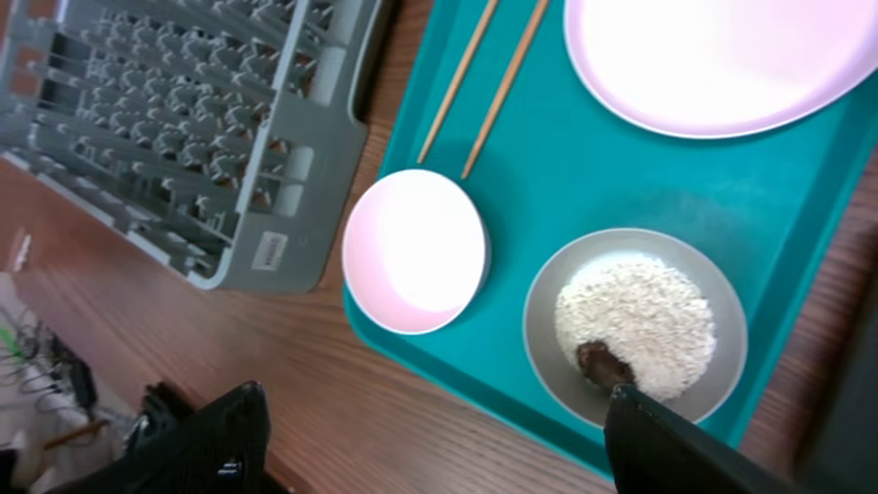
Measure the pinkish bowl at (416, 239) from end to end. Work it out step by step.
Physical size ≈ 12.0 cm
Edge pixels: (415, 170), (415, 334)
Apparent size = 334 − 170 = 164 px
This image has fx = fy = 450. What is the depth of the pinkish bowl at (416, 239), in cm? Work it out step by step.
Distance = focal length × physical size ÷ apparent size = 450 × 12.0 ÷ 164 = 32.9 cm
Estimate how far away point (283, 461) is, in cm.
43.7
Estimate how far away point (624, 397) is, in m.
0.087
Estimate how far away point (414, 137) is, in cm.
38.2
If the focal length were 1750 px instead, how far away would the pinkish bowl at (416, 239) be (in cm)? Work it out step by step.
Distance = focal length × physical size ÷ apparent size = 1750 × 12.0 ÷ 164 = 128.0 cm
